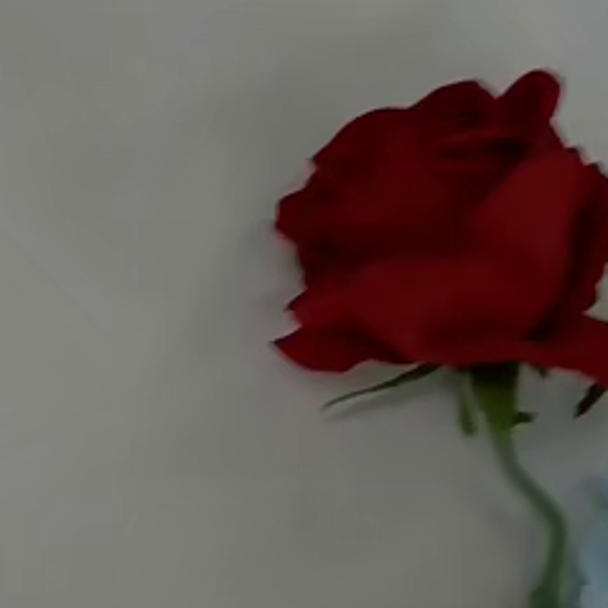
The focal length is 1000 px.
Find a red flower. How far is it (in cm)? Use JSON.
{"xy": [461, 225], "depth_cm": 21.7}
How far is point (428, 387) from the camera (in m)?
0.28
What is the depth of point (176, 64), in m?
0.27
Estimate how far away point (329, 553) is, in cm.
27.7
